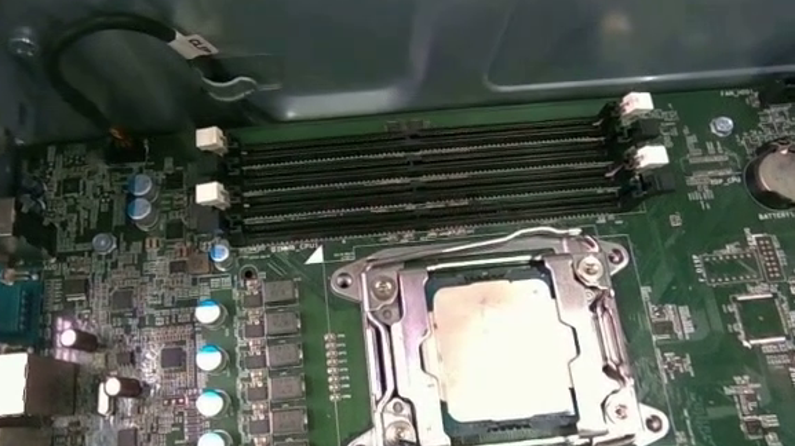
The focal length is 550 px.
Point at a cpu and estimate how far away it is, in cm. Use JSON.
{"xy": [504, 347], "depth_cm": 17.4}
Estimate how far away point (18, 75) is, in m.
0.155
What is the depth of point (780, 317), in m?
0.186
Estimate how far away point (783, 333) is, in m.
0.184
